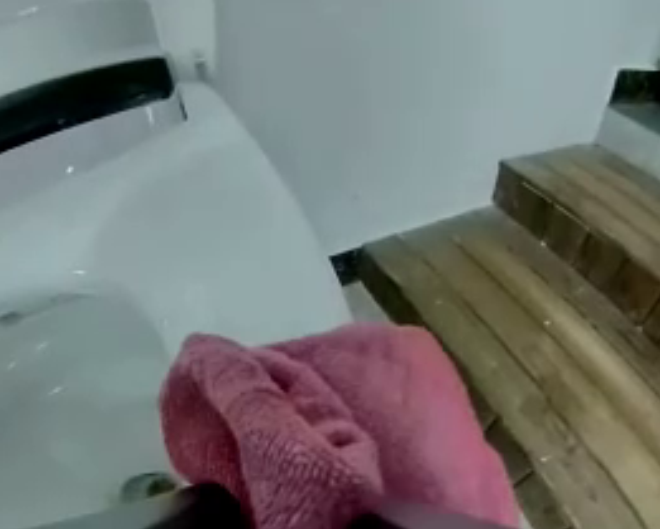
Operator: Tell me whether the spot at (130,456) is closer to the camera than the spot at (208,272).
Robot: no
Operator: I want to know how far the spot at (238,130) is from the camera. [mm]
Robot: 259mm
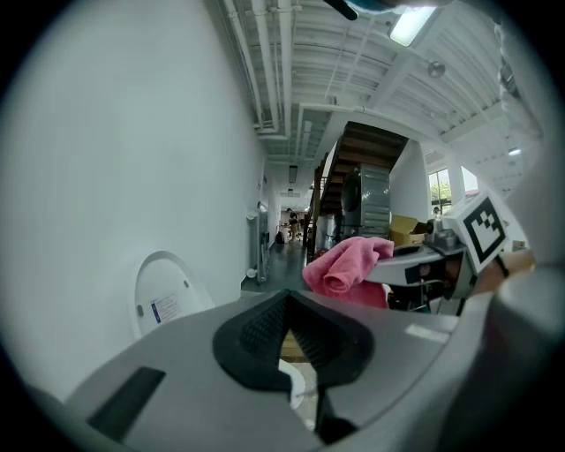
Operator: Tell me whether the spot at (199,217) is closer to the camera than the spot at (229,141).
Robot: yes
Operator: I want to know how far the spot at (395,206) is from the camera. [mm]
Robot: 2260mm
